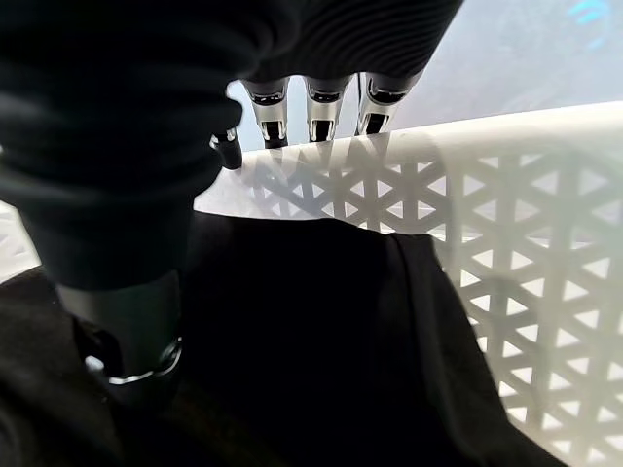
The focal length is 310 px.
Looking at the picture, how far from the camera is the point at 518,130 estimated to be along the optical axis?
9.3cm

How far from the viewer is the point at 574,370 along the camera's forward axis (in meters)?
0.102

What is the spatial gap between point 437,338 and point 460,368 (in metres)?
0.010

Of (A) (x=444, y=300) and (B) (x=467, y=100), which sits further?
(B) (x=467, y=100)

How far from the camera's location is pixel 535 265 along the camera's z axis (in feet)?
0.346

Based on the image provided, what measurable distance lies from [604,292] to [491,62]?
1.032 feet

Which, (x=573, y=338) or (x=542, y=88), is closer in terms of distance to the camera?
(x=573, y=338)

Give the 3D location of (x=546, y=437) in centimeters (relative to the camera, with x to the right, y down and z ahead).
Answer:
(9.6, 7.3, 11.6)

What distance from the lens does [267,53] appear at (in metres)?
0.051

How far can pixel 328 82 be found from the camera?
0.084 m

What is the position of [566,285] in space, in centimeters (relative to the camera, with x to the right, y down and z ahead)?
(8.8, 1.3, 10.0)

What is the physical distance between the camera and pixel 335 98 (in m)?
0.101

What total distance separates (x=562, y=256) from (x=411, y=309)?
2.08 inches

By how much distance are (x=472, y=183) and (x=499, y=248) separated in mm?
29

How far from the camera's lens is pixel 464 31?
317mm

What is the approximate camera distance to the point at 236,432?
2.91 inches

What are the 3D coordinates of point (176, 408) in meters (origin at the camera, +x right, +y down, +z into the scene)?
(-0.028, 0.038, 0.072)

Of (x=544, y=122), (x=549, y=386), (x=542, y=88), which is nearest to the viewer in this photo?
(x=544, y=122)

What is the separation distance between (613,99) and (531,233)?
0.929 feet

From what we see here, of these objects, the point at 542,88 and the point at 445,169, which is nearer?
the point at 445,169

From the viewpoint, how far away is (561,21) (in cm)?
27.0

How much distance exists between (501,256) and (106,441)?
0.132m

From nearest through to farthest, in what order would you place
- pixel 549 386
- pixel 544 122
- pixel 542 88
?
pixel 544 122 < pixel 549 386 < pixel 542 88
